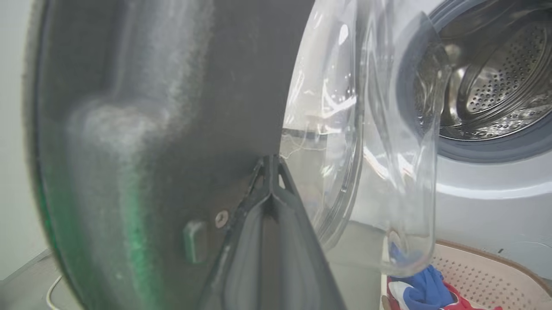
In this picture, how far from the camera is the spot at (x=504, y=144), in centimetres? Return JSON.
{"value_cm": 40.9}
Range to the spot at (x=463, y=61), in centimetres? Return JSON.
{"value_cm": 64.5}
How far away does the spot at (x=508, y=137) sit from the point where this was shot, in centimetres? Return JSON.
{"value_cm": 41.0}
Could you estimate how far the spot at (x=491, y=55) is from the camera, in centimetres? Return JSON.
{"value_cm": 60.6}
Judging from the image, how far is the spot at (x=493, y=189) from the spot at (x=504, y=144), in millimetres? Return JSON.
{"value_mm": 104}
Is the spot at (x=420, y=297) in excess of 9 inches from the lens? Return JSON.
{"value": true}
